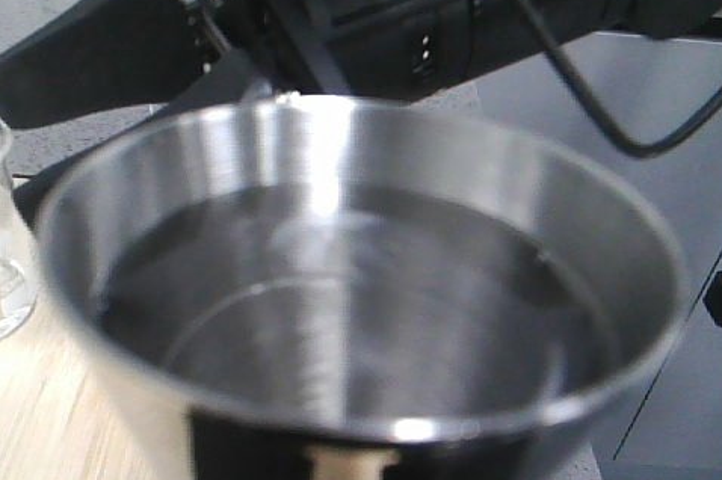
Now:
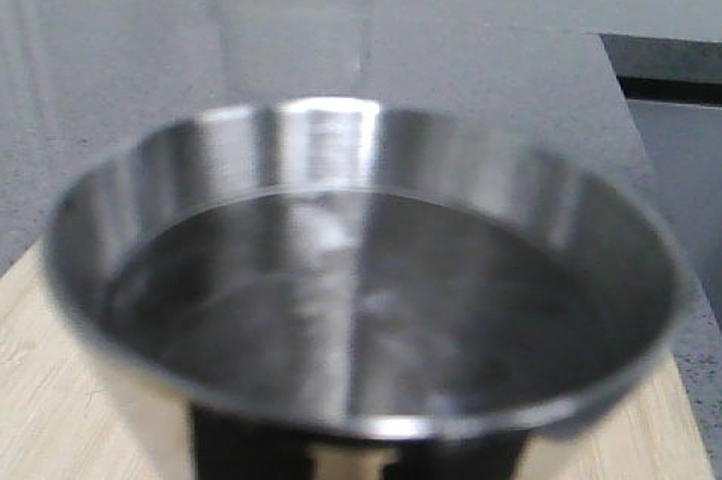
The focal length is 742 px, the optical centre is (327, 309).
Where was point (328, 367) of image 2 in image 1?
moved
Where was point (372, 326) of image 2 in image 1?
moved
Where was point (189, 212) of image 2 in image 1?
moved
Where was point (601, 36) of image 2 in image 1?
out of view
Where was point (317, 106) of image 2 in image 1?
moved
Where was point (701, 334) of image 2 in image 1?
hidden
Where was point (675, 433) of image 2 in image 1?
hidden
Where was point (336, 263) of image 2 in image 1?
moved
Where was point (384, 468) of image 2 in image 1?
on the gripper
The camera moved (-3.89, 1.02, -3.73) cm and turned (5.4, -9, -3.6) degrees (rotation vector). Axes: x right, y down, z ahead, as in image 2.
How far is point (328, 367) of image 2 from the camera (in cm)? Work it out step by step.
Same point in image 1: it moved, so can't triangulate
Depth ≈ 10.5 cm
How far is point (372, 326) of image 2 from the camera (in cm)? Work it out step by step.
Same point in image 1: it moved, so can't triangulate
Depth ≈ 10.7 cm
